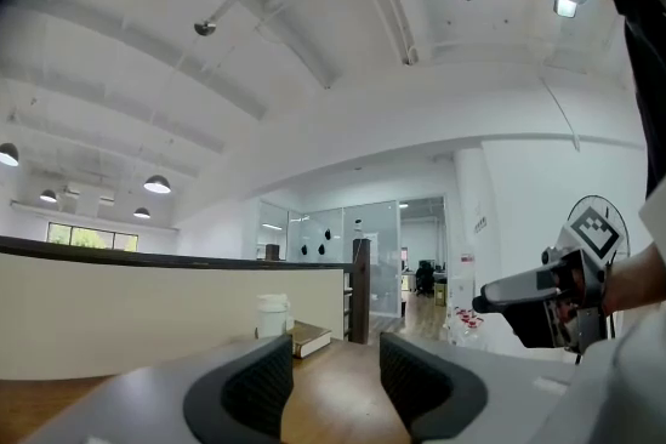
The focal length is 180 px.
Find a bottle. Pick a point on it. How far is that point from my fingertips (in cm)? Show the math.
Where the fingertips would meet: at (355, 330), depth: about 11.0 cm
Bottle: at (272, 316), depth: about 39.3 cm
Ahead = object depth - fingertip depth = 39.3 - 11.0 = 28.3 cm
Right of the fingertips: about -17.3 cm
Down from the fingertips: about 10.9 cm
Straight-line distance = sqrt(ahead^2 + right^2 + down^2) = sqrt(28.3^2 + (-17.3)^2 + 10.9^2) = 34.9 cm
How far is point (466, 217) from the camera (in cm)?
252.0
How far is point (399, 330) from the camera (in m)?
2.641
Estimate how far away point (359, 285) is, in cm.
170.7
